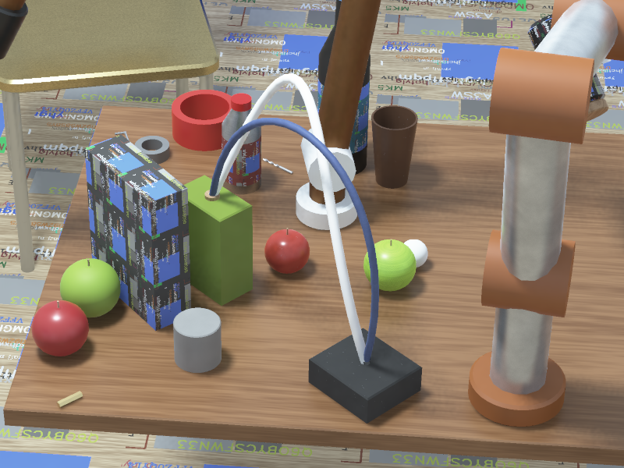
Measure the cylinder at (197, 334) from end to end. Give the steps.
Actual size: about 8.3 cm
Endpoints: (197, 308), (197, 372)
Size in the image = 372 - 308 = 64 px
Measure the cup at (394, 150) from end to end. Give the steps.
Actual size: about 12.2 cm
Endpoints: (394, 105), (394, 188)
Size in the image = 188 - 105 = 83 px
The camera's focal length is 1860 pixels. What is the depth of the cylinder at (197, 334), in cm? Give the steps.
Distance = focal length * actual size / size in the image = 1860 * 8.3 / 64 = 241.2 cm
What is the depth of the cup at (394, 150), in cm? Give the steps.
Distance = focal length * actual size / size in the image = 1860 * 12.2 / 83 = 273.4 cm
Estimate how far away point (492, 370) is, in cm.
234.1
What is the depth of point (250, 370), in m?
2.415
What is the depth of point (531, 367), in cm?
230.6
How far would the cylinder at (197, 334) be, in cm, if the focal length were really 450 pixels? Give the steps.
Distance = focal length * actual size / size in the image = 450 * 8.3 / 64 = 58.4 cm
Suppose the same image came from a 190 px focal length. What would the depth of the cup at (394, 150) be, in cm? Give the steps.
Distance = focal length * actual size / size in the image = 190 * 12.2 / 83 = 27.9 cm
